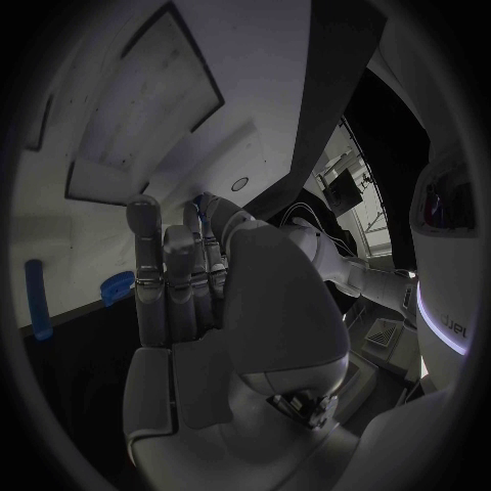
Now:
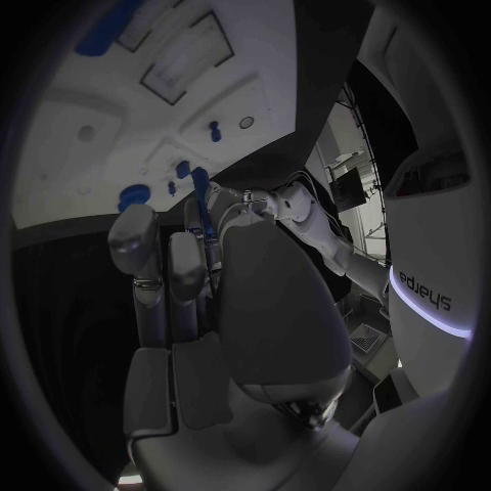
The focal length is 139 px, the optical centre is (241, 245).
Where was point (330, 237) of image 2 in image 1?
[341, 263]
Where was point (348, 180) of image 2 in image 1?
[340, 183]
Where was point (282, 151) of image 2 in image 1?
[280, 190]
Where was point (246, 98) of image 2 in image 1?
[229, 154]
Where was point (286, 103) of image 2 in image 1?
[287, 141]
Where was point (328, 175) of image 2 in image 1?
[320, 183]
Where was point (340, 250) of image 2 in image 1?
[352, 272]
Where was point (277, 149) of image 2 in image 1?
[274, 191]
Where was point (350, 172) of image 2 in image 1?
[341, 175]
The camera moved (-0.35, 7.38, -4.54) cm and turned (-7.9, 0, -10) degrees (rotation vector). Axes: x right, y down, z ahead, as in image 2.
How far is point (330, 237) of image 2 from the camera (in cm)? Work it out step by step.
Same point in image 1: (341, 263)
Lens distortion: too large to triangulate
Estimated depth ≈ 43.6 cm
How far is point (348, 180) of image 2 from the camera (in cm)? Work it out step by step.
Same point in image 1: (340, 183)
Lens distortion: too large to triangulate
Estimated depth ≈ 126.8 cm
